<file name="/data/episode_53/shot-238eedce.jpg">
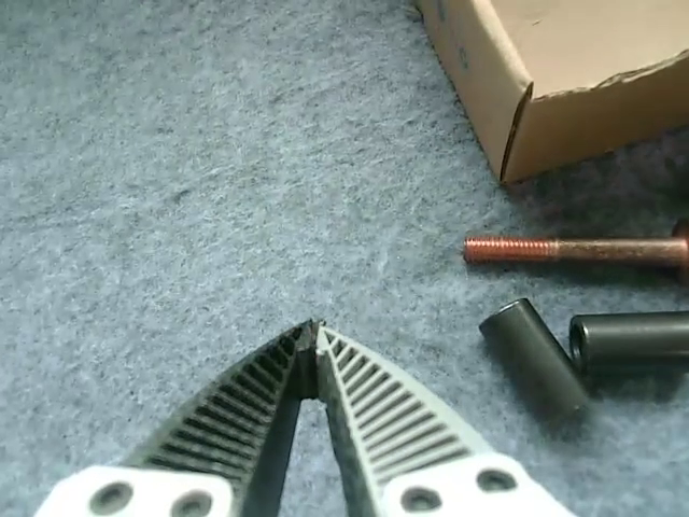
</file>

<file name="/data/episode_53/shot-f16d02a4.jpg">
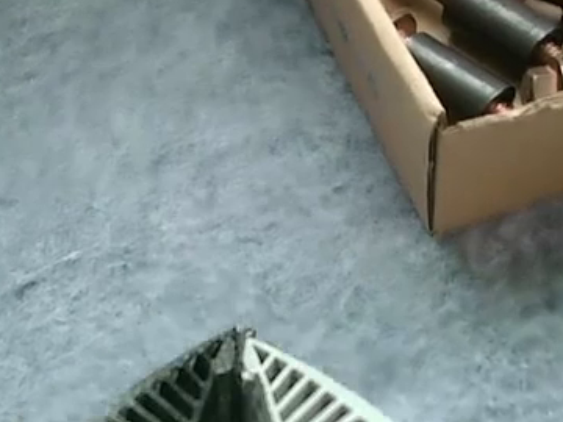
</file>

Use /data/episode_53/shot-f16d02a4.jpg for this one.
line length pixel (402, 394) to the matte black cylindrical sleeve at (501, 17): 4.5 inches.
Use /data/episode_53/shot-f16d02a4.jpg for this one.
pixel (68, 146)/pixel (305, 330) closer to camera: Pixel (305, 330).
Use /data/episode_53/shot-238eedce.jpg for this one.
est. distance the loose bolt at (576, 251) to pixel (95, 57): 9.2 inches.
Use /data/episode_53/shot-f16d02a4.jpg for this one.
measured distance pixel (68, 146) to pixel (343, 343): 4.7 inches.
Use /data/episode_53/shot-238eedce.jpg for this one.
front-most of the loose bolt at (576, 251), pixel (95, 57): The loose bolt at (576, 251).
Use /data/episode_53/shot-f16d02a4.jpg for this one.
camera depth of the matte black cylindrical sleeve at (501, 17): 8.4 inches.
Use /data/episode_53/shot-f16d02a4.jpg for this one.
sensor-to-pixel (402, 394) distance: 6.8 inches.
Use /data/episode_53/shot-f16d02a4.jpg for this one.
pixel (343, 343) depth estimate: 7.2 inches.
